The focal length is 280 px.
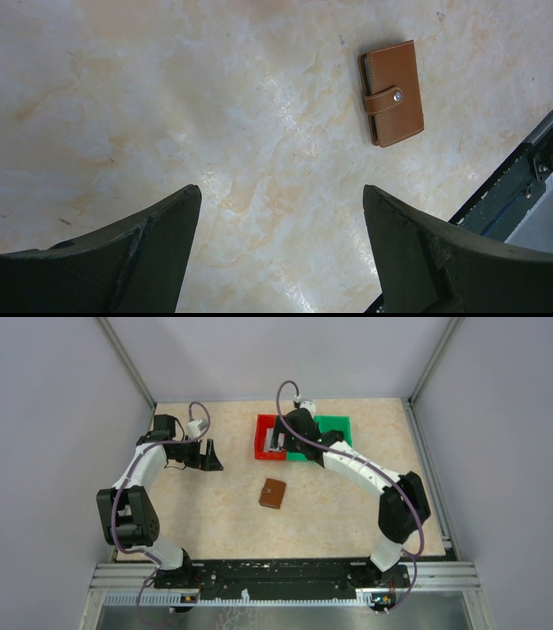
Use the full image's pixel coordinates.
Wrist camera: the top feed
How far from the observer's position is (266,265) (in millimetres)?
291

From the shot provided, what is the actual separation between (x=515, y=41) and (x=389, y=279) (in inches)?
19.01

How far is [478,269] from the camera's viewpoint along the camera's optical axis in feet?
0.207

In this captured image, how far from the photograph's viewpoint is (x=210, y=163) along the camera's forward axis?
0.817ft

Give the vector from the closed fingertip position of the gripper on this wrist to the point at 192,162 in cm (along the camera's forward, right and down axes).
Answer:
(9.3, -7.7, -1.5)

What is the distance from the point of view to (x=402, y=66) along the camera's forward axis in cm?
29.8

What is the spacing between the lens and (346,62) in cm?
29.3

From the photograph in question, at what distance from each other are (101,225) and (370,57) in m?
0.282

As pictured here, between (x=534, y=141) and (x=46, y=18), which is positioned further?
(x=534, y=141)

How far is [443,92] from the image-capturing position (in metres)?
0.366

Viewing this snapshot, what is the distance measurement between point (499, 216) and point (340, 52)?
1.347 ft

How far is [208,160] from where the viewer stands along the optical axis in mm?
248

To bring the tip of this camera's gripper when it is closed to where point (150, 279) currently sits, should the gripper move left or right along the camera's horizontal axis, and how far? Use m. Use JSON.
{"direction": "left", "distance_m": 0.044}

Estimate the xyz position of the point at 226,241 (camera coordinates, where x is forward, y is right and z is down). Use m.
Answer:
(0.268, -0.052, 0.080)

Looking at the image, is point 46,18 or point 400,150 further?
point 400,150

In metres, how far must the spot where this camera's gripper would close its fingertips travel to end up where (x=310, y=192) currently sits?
0.156

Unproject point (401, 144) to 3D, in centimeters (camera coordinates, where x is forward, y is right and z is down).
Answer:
(34.8, 14.9, -1.5)

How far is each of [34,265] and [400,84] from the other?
319 mm

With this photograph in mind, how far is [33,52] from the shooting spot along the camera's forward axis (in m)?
0.186

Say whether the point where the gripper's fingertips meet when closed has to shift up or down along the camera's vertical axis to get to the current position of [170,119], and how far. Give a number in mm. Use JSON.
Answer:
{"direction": "up", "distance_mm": 49}

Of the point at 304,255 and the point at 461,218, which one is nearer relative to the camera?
the point at 304,255

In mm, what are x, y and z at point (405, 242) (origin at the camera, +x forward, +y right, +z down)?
(99, 44, 30)

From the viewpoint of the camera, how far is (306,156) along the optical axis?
0.291 meters

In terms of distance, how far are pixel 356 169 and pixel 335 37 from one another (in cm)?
14.5

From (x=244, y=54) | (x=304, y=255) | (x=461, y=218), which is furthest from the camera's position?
(x=461, y=218)

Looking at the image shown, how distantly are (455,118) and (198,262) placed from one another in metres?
0.374

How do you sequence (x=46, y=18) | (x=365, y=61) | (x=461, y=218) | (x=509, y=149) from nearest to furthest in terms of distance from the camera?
(x=46, y=18)
(x=365, y=61)
(x=461, y=218)
(x=509, y=149)
